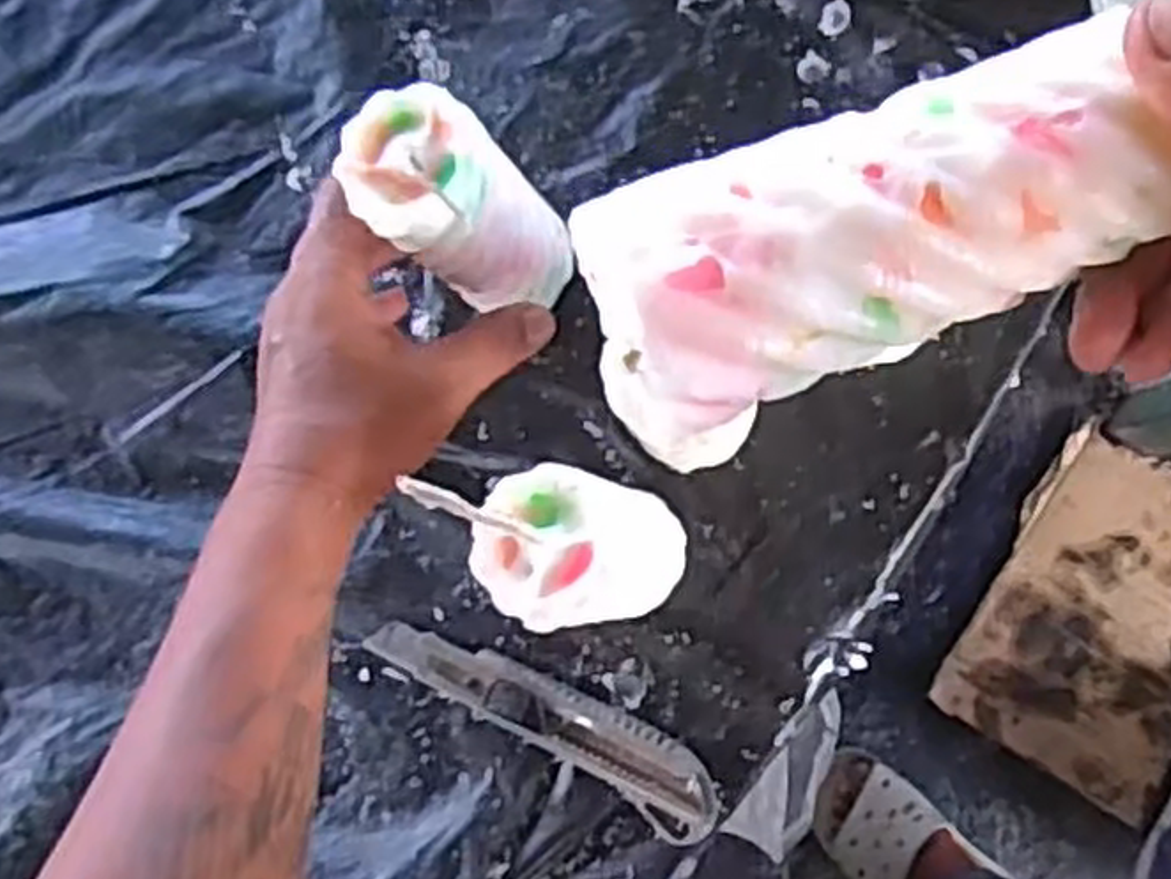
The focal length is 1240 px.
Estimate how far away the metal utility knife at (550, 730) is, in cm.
52.7
